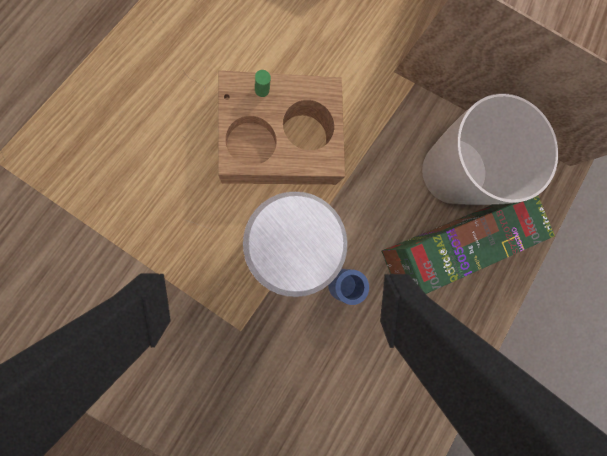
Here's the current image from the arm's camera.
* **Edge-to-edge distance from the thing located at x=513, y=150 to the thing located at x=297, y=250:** 12 centimeters
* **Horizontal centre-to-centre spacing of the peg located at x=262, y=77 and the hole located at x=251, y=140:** 5 centimeters
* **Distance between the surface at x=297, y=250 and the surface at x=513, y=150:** 26 centimeters
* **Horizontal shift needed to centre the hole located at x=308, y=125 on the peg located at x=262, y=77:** 5 centimeters
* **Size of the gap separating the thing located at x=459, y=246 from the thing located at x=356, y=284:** 3 centimeters
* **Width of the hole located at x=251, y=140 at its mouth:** 5 centimeters
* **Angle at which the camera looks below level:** 80°
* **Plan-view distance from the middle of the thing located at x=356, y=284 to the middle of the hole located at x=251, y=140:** 16 centimeters
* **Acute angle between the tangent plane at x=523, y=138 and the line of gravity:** 7°
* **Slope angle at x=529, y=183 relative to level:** 84°
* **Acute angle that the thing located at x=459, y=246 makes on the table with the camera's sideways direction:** 22°
